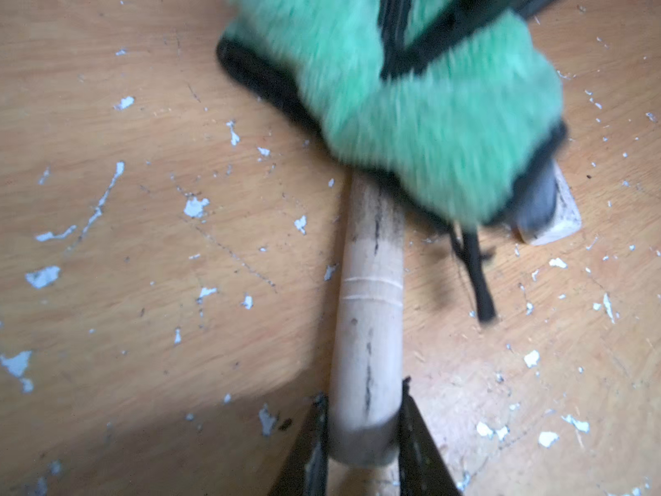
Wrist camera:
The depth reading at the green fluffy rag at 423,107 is 8.5 centimetres.
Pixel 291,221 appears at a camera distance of 11.8 centimetres.
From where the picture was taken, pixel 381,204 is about 10.4 centimetres away.
